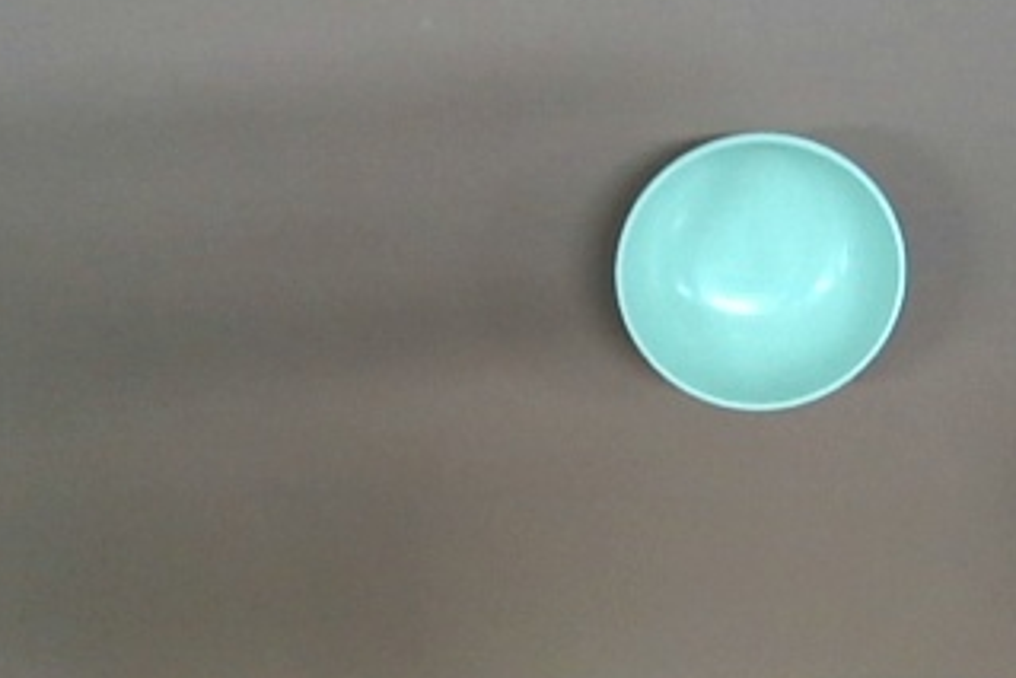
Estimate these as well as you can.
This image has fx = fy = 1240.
Test: the green bowl width greater than 0.09m?
Yes.
Depth estimate for the green bowl, please. I need it in meters.
0.624m.
